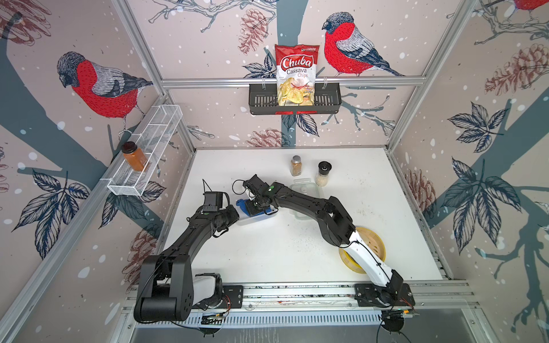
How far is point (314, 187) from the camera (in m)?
1.056
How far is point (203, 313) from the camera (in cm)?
72.6
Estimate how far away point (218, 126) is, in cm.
117.1
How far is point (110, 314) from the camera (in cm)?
68.2
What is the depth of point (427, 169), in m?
0.962
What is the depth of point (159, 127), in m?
0.891
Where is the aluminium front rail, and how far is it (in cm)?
(463, 292), 76.5 cm
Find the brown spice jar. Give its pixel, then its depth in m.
(296, 165), 1.040 m
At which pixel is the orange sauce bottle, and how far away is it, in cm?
(134, 157), 67.2 cm
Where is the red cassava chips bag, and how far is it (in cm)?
(296, 65), 86.5 cm
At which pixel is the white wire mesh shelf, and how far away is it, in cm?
(152, 136), 85.3 cm
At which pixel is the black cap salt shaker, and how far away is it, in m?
(324, 167), 0.988 m
